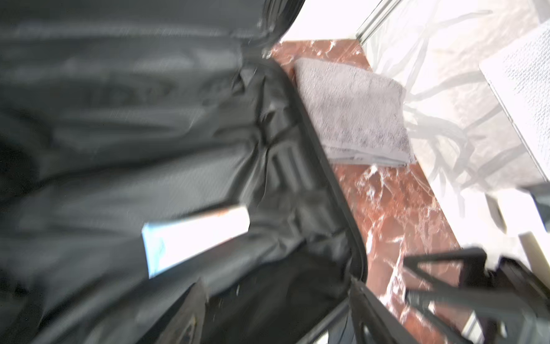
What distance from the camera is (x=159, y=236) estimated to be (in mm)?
265

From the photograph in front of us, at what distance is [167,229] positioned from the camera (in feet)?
0.884

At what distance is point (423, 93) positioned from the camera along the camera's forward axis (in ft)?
1.853

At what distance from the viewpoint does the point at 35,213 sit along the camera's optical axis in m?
0.211

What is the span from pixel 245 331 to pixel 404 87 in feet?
2.200

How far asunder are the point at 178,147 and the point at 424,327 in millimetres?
551

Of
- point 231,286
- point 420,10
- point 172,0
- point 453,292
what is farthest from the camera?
point 420,10

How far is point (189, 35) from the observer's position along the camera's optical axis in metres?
0.245

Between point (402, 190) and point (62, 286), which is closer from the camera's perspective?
point (62, 286)

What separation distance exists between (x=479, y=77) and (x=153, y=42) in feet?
2.130

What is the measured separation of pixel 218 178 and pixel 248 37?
184mm

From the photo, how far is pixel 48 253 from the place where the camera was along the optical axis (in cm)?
21.6

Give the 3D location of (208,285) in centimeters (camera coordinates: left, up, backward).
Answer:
(8.2, -13.2, -26.1)

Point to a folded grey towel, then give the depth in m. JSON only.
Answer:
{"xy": [351, 115], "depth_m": 0.452}

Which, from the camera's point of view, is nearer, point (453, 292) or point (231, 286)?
point (453, 292)

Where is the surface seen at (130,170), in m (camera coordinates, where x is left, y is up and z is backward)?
(0.177, 0.001, -0.259)

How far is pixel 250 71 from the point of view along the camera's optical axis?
298mm

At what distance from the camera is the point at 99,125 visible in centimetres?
25.8
